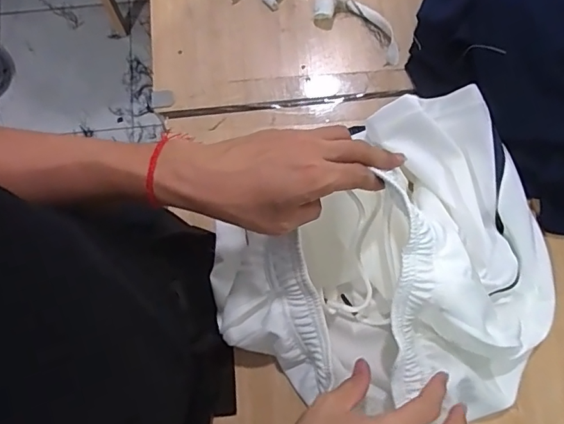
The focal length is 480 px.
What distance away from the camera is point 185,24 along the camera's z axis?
0.606 m

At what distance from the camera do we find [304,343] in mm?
495

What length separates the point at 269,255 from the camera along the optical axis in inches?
18.26

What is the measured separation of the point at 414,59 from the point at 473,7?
0.085 meters

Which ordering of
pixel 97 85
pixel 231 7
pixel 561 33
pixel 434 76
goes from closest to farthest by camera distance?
pixel 561 33 < pixel 434 76 < pixel 231 7 < pixel 97 85

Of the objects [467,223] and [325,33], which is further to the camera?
[325,33]

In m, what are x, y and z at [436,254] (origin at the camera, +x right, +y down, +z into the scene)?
(0.141, 0.039, 0.432)

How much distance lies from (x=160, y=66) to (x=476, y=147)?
1.287 feet

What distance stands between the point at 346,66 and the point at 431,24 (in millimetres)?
110

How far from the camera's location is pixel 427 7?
562 millimetres

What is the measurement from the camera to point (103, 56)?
1526 millimetres

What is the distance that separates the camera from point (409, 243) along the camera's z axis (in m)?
0.414

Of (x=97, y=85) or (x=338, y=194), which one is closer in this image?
(x=338, y=194)

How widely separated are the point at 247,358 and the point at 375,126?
290 millimetres

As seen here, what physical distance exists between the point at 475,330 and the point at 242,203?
0.798 ft

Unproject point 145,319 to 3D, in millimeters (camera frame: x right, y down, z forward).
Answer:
(-101, 80, 371)

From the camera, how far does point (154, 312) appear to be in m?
0.390

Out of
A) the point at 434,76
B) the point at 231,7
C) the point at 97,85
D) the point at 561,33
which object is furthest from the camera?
the point at 97,85

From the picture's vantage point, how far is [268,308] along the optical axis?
1.611 ft

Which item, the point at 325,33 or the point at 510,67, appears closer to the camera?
the point at 510,67

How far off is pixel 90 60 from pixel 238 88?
3.726ft

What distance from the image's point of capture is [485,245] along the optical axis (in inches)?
19.56

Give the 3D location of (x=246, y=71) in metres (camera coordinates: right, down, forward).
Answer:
(-0.043, -0.174, 0.593)
